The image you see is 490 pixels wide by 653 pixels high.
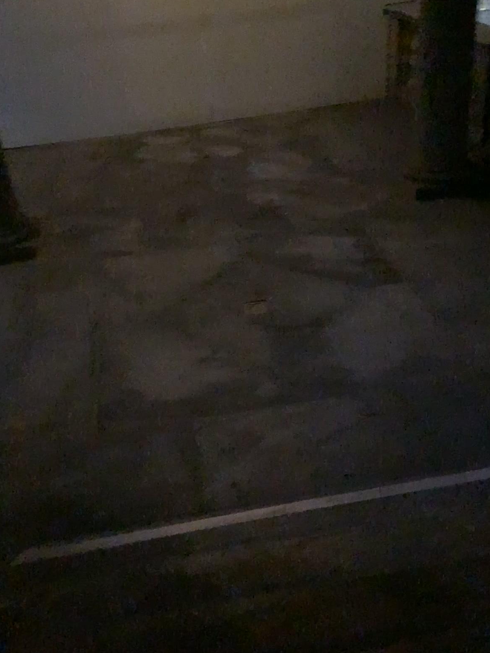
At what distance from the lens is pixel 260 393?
3486mm

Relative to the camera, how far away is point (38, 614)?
2.07 metres

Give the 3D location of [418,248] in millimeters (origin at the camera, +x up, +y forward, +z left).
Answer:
(541, 4643, -1200)

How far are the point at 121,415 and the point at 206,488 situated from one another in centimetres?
72

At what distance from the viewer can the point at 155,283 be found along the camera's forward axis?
456cm

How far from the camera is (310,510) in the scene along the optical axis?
258cm

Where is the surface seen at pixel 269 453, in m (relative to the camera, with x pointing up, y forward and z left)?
(-0.58, 3.11, -0.11)

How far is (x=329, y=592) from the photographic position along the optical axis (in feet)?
6.56

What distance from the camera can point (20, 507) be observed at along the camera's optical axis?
116 inches

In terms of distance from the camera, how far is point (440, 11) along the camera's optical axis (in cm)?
470

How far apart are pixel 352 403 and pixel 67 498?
4.65ft

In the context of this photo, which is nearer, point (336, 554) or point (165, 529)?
point (336, 554)

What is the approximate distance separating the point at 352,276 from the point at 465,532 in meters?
2.38

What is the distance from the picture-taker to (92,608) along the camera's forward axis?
2.13m

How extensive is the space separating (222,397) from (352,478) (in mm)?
881

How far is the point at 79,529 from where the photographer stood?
274 centimetres

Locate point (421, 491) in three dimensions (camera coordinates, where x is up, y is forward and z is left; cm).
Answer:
(-63, 259, -67)

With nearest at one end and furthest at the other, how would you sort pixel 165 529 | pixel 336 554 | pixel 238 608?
pixel 238 608 → pixel 336 554 → pixel 165 529

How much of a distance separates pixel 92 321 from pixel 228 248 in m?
1.22

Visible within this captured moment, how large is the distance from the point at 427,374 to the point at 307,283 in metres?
1.17

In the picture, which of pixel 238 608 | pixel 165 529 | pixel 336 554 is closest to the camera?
pixel 238 608
